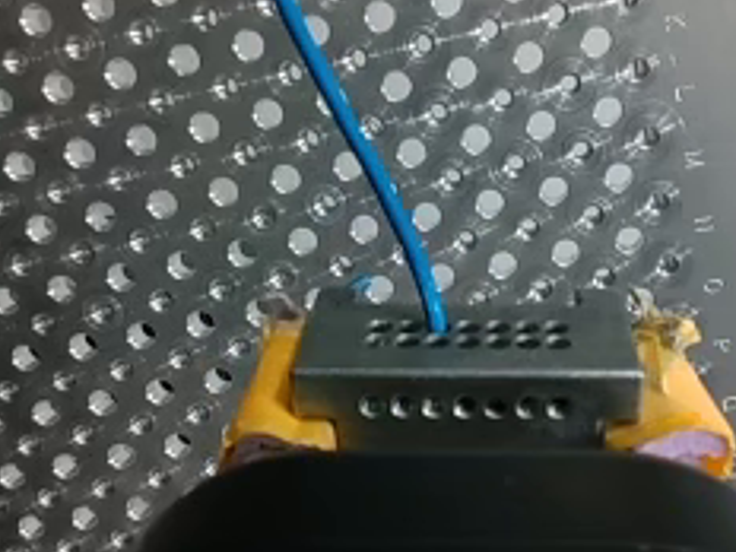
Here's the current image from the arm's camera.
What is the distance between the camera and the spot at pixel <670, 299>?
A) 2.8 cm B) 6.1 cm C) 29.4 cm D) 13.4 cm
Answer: C) 29.4 cm
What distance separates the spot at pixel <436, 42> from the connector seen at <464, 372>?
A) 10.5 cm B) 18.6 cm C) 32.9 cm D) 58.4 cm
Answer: B) 18.6 cm
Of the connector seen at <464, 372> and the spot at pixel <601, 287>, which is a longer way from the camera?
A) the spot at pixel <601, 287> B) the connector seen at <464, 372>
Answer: A) the spot at pixel <601, 287>
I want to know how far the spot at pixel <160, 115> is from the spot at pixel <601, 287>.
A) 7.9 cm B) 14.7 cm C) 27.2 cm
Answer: B) 14.7 cm
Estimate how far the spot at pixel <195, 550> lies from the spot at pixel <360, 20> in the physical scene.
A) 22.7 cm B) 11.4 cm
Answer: A) 22.7 cm
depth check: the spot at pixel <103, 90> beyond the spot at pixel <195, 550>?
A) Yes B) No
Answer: A) Yes
